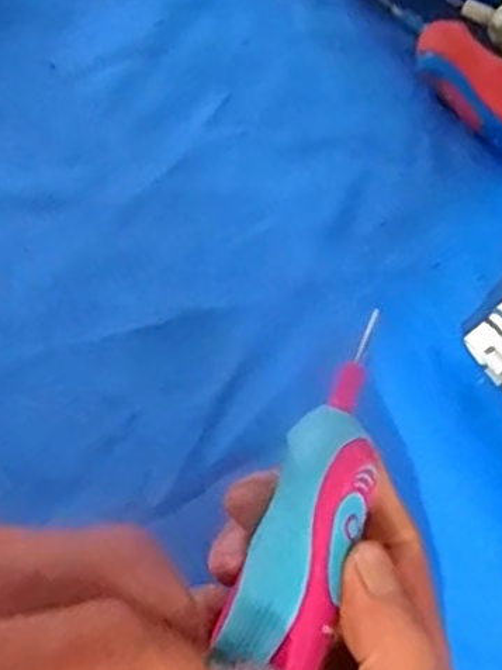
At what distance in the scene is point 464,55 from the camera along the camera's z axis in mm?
387

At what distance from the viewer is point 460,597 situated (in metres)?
0.317

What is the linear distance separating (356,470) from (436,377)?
11.1 cm

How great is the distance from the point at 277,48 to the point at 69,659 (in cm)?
30.3

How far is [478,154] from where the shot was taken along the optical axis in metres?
0.393

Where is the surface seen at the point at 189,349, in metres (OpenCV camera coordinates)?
(-0.024, 0.006, 0.359)

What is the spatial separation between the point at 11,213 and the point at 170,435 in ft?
0.397

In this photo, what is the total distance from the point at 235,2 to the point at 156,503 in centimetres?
23.8

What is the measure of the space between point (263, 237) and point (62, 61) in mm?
127

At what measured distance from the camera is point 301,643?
24.2 cm

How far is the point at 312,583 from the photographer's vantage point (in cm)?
24.4

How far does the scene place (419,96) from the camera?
405 mm

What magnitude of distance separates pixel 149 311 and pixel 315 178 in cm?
9.4

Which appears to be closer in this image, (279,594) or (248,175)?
(279,594)

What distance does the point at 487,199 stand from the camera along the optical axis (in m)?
0.385

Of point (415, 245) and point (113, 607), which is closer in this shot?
point (113, 607)

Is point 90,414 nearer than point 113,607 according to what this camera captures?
No

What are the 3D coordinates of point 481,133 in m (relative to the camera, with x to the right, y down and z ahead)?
(0.101, -0.089, 0.390)

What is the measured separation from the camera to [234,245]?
37.4 centimetres

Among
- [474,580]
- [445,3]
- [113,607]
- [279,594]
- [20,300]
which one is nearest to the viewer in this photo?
[113,607]

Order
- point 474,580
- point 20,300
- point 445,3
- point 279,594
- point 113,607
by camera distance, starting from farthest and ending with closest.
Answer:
point 445,3
point 20,300
point 474,580
point 279,594
point 113,607

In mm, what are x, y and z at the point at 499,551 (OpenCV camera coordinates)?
(92, 79, 324)

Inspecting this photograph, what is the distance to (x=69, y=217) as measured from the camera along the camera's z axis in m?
0.384
